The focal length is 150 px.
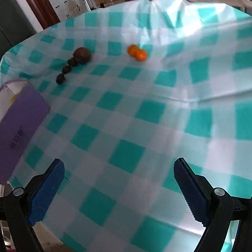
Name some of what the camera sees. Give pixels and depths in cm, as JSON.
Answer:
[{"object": "teal-and-white checked cloth", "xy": [168, 116], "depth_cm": 31.3}, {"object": "red-brown fruit", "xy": [82, 55], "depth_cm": 50.1}, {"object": "purple box", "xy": [19, 124], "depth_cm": 34.1}]

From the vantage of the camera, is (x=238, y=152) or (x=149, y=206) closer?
(x=238, y=152)

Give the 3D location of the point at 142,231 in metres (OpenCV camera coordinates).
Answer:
(0.028, 0.171, 0.206)

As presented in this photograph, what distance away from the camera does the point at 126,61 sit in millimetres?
469

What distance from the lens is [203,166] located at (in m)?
0.237

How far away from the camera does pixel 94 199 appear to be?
256 mm

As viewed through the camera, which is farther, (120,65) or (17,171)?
(120,65)

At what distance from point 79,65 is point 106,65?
0.439 ft

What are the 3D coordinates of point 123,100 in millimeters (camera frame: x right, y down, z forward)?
(-6, -63, 373)

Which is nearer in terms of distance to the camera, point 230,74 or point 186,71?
point 230,74

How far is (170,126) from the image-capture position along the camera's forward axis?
0.300 meters

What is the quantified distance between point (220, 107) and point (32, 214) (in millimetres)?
286

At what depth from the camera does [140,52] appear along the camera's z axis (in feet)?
1.424

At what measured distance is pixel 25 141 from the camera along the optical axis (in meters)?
0.370

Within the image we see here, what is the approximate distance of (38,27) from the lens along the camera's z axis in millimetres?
983

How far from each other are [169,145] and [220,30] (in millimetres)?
323

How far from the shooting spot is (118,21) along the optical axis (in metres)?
0.432

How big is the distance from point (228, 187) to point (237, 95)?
14.8 cm
